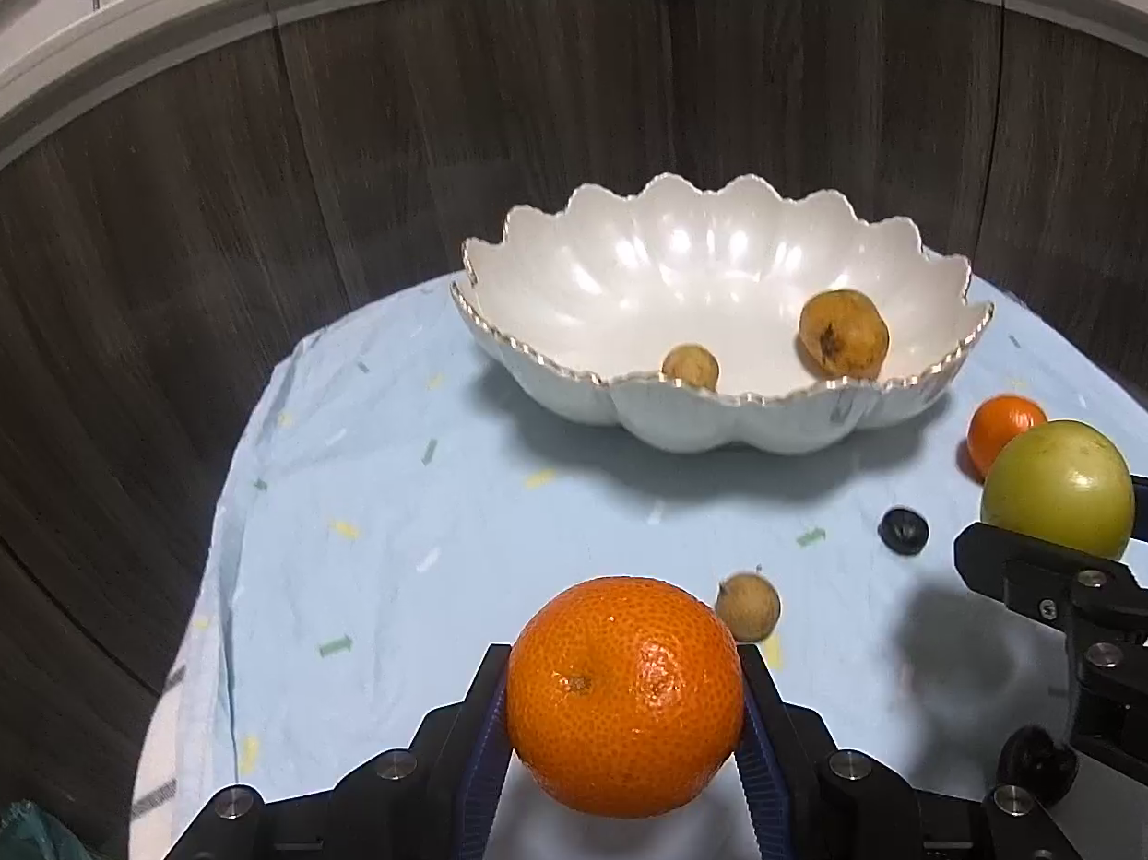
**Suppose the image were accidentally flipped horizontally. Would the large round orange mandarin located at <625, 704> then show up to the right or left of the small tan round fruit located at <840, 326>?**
right

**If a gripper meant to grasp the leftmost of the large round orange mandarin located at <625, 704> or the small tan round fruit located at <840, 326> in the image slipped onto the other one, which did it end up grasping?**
the small tan round fruit

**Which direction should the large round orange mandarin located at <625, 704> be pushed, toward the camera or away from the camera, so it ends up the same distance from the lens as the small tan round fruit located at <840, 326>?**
away from the camera

